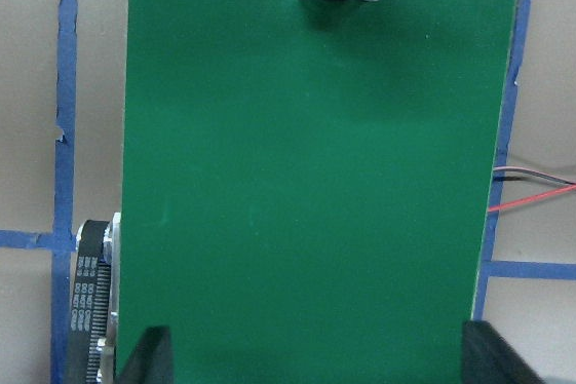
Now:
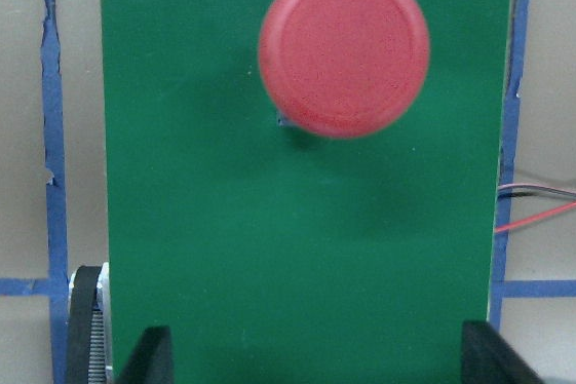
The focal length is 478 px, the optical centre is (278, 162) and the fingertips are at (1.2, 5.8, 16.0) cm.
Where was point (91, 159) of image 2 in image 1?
[102, 119]
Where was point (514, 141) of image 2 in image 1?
[510, 126]
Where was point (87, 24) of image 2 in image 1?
out of view
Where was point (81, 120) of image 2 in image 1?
[95, 79]
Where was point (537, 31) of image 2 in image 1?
[538, 23]
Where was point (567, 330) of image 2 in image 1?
[548, 311]
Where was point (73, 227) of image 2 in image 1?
[80, 184]
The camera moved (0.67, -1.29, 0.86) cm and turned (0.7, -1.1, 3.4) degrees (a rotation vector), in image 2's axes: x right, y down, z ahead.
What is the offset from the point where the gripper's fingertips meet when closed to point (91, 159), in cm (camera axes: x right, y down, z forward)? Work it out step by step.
Same point in image 1: (102, 119)
Lens distortion: small
Corrected for the turn = (102, 119) rotated by (-0.7, 1.1, -3.4) degrees = (110, 135)
Shift in y = 135 - 159 = -24 px
Pixels from centre = 135 - 162 = -27 px
Depth = (focal length * move down - pixels from centre * move ahead) / shift = (478 * (-1.29) - (-27) * 0.86) / (-24) = (-616.62 - (-23.22)) / (-24) = -593.4 / (-24) = 24.7 cm
Right of the camera = (x - centre x) * depth / focal length = (91 - 278) * 24.7 / 478 = -9.7 cm
Down from the camera = (y - centre y) * depth / focal length = (159 - 162) * 24.7 / 478 = -0.2 cm
From the fingertips = (right, down, depth) - fingertips = (-9.7, -0.2, 24.7) - (1.2, 5.8, 16.0) = (-10.9, -6.0, 8.7) cm
Between the fingers? no
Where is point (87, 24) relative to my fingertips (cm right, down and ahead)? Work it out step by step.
Same point in image 1: out of view, so can't triangulate
Depth by eye ~ 24.0 cm
Right of the camera = (x - centre x) * depth / focal length = (87 - 278) * 24.0 / 478 = -9.6 cm
Down from the camera = (y - centre y) * depth / focal length = (24 - 162) * 24.0 / 478 = -6.9 cm
From the fingertips = (right, down, depth) - fingertips = (-9.6, -6.9, 24.0) - (1.2, 5.8, 16.0) = (-10.8, -12.7, 8.0) cm
Between the fingers? no
